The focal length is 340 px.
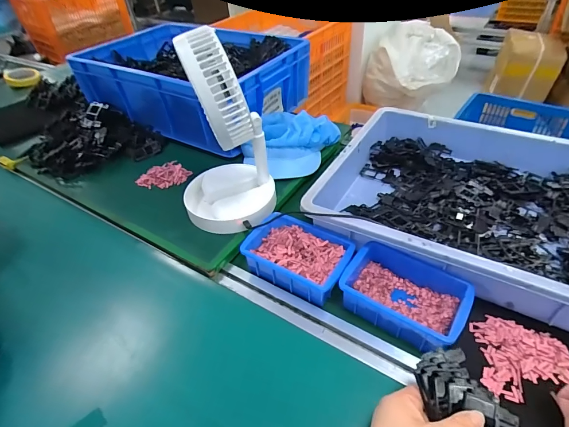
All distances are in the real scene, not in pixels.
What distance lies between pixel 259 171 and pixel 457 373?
0.401 meters

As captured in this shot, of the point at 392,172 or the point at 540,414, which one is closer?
the point at 540,414

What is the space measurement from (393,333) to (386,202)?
0.768ft

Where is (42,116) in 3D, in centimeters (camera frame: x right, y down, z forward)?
(-55.7, -22.4, 77.9)

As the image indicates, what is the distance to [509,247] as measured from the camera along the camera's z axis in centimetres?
49.1

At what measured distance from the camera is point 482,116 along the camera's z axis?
1592mm

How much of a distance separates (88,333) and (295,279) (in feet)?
1.154

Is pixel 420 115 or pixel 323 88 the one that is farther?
pixel 323 88

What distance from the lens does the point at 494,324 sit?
0.420 m

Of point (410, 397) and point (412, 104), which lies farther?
point (412, 104)

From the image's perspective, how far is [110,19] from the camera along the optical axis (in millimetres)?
1749

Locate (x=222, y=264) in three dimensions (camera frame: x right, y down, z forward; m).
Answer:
(-0.095, 0.078, 0.517)

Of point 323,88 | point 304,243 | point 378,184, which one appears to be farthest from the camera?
point 323,88

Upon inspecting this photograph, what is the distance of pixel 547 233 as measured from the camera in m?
0.510

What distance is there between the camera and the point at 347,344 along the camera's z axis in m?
0.428

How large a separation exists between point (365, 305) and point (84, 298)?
448 mm

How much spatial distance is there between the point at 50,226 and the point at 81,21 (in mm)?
1808

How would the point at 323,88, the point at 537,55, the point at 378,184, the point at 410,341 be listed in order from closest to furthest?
the point at 410,341 → the point at 378,184 → the point at 323,88 → the point at 537,55

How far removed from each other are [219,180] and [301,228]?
7.75 inches

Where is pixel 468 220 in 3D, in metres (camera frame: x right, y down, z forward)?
(0.291, 0.011, 0.536)

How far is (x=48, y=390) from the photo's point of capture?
0.480 m

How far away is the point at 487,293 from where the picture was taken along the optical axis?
1.433ft

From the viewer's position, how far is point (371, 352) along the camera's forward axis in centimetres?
42.3
